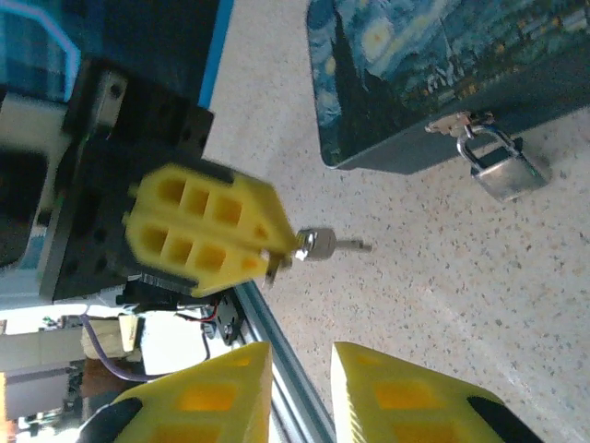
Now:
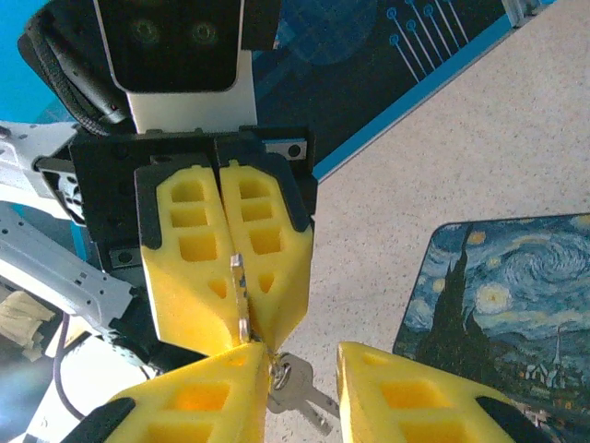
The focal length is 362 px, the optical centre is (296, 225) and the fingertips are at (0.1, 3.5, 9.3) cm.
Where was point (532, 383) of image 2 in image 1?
[436, 93]
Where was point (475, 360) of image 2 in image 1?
[385, 111]
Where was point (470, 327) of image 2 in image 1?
[370, 83]
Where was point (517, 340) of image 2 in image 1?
[411, 61]
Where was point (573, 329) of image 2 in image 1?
[454, 8]
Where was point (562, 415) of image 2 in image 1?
[475, 104]
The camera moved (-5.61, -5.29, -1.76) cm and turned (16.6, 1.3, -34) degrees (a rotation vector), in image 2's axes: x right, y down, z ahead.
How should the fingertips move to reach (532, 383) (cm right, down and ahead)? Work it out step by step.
Match in image 1: (436, 93)
Lens distortion: small
With the camera's turn undone = (436, 93) rotated by (-16.6, -1.3, 34) degrees = (442, 291)
Disparity in y = 291 - 383 = -92 px
Pixels from centre = 291 - 225 = 66 px
Depth = (focal length · move down - pixels from centre · move ahead) / disparity = (362 · (-5.29) - 66 · (-1.76)) / (-92) = (-1914.98 - (-116.16)) / (-92) = -1798.82 / (-92) = 19.6 cm
Right of the camera ≈ 13.0 cm
Down from the camera ≈ 8.6 cm
From the fingertips = (right, down, depth) - fingertips = (13.0, 8.6, 19.6) - (0.1, 3.5, 9.3) = (12.9, 5.1, 10.3) cm
Between the fingers? no
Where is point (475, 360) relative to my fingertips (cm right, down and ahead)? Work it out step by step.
Match in image 1: (385, 111)
Lens distortion: small
With the camera's turn undone = (385, 111) rotated by (-16.6, -1.3, 34) degrees = (392, 278)
Disparity in x = 392 - 475 = -83 px
Pixels from centre = 392 - 296 = 96 px
Depth = (focal length · move right - pixels from centre · move ahead) / disparity = (362 · (-5.61) - 96 · (-1.76)) / (-83) = (-2030.82 - (-168.96)) / (-83) = -1861.86 / (-83) = 22.4 cm
Right of the camera ≈ 11.2 cm
Down from the camera ≈ 8.5 cm
From the fingertips = (right, down, depth) - fingertips = (11.2, 8.5, 22.4) - (0.1, 3.5, 9.3) = (11.1, 5.0, 13.1) cm
Between the fingers? no
